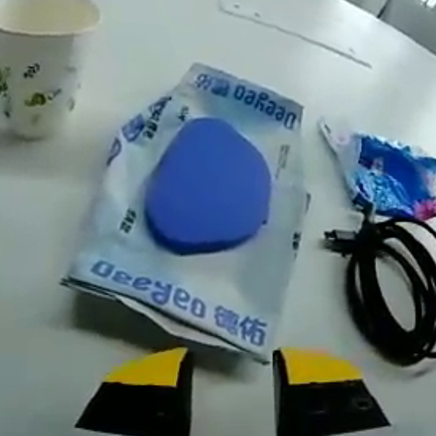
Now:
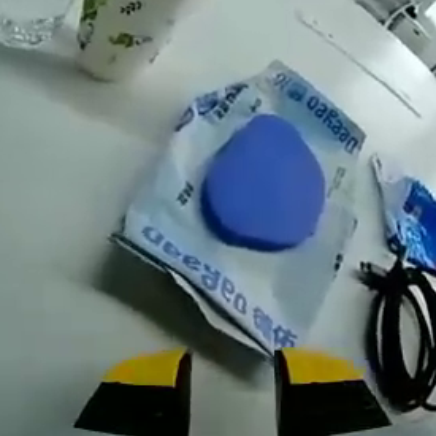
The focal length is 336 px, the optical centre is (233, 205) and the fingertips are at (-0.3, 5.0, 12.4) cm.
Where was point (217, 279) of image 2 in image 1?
[168, 293]
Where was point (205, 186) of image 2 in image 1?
[146, 207]
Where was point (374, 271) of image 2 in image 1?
[342, 237]
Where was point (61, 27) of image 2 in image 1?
out of view
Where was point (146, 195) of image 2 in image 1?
[90, 234]
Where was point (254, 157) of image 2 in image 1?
[190, 165]
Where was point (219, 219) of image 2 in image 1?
[165, 235]
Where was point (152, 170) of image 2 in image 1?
[92, 209]
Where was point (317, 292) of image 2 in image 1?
[280, 275]
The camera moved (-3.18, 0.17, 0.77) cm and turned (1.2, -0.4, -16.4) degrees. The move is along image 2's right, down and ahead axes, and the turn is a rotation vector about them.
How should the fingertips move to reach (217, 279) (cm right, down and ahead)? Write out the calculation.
Same point in image 1: (168, 293)
Lens distortion: small
Without the rotation = (168, 293) rotated by (-1.2, 0.4, 16.4) degrees = (147, 279)
Disparity in x = 147 − 217 = -70 px
Pixels from centre = 147 − 233 = -86 px
Depth = (focal length × move right − pixels from centre × move ahead) / disparity = (336 × (-3.18) − (-86) × 0.77) / (-70) = (-1068.48 − (-66.22)) / (-70) = -1002.26 / (-70) = 14.3 cm
Right of the camera = (x − centre x) × depth / focal length = (217 − 233) × 14.3 / 336 = -0.7 cm
Down from the camera = (y − centre y) × depth / focal length = (279 − 205) × 14.3 / 336 = 3.1 cm
Offset = (right, down, depth) − fingertips = (-0.7, 3.1, 14.3) − (-0.3, 5.0, 12.4) = (-0.4, -1.9, 1.9) cm
Would the fingertips close on that exact spot? no
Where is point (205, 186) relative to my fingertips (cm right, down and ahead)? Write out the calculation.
Same point in image 1: (146, 207)
Lens distortion: small
Without the rotation = (146, 207) rotated by (-1.2, 0.4, 16.4) degrees = (150, 190)
Disparity in x = 150 − 205 = -55 px
Pixels from centre = 150 − 233 = -83 px
Depth = (focal length × move right − pixels from centre × move ahead) / disparity = (336 × (-3.18) − (-83) × 0.77) / (-55) = (-1068.48 − (-63.91)) / (-55) = -1004.57 / (-55) = 18.3 cm
Right of the camera = (x − centre x) × depth / focal length = (205 − 233) × 18.3 / 336 = -1.5 cm
Down from the camera = (y − centre y) × depth / focal length = (186 − 205) × 18.3 / 336 = -1.0 cm
Offset = (right, down, depth) − fingertips = (-1.5, -1.0, 18.3) − (-0.3, 5.0, 12.4) = (-1.2, -6.0, 5.9) cm
Would the fingertips close on that exact spot? no
